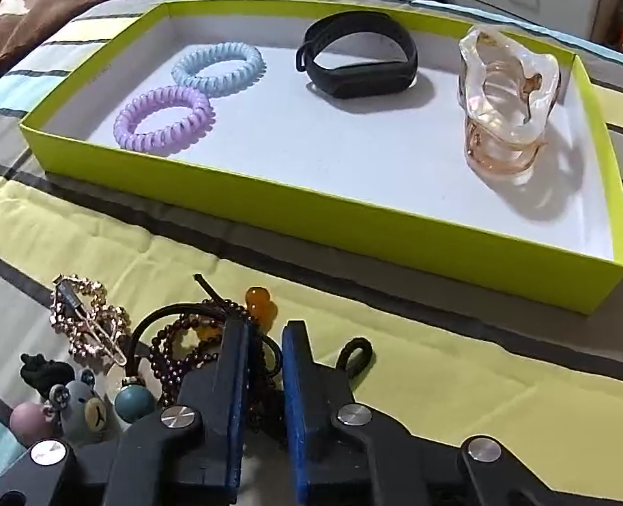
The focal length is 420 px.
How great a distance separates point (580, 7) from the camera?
2.067 feet

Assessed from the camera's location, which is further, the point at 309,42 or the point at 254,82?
the point at 254,82

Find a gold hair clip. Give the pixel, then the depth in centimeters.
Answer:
[90,311], 14.6 centimeters

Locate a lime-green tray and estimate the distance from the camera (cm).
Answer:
[332,215], 14.1 cm

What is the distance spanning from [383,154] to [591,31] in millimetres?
851

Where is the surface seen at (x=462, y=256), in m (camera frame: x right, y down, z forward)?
(0.051, 0.002, 0.135)

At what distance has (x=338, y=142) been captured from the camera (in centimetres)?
19.2

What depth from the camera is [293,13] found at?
232 mm

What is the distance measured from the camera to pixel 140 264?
160 millimetres

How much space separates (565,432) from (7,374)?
20.9 cm

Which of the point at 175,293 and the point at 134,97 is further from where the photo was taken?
the point at 134,97

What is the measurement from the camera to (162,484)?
0.197 feet

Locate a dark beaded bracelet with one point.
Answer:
(189, 345)

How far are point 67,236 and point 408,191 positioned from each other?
0.505ft

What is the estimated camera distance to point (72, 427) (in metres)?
0.108

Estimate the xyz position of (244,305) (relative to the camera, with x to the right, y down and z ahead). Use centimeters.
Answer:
(-2.4, 1.9, 14.9)

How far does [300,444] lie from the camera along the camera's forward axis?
0.076 meters

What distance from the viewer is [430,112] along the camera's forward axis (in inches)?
7.98

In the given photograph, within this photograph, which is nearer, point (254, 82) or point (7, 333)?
point (7, 333)

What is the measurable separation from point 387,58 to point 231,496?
242 millimetres
